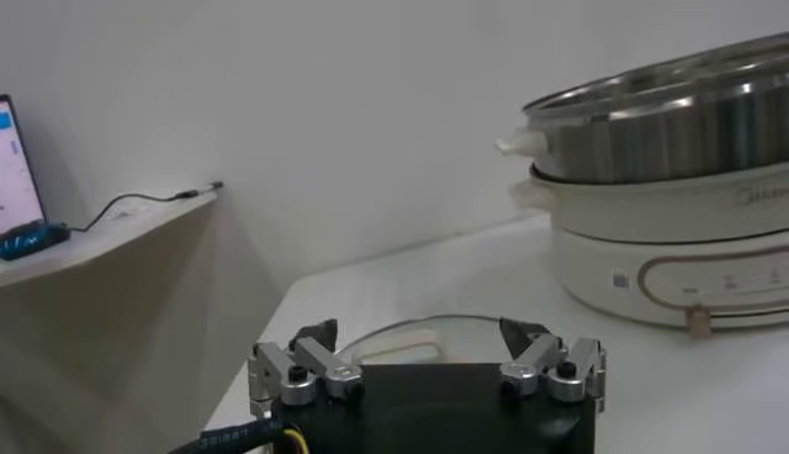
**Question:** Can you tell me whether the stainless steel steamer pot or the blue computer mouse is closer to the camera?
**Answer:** The stainless steel steamer pot.

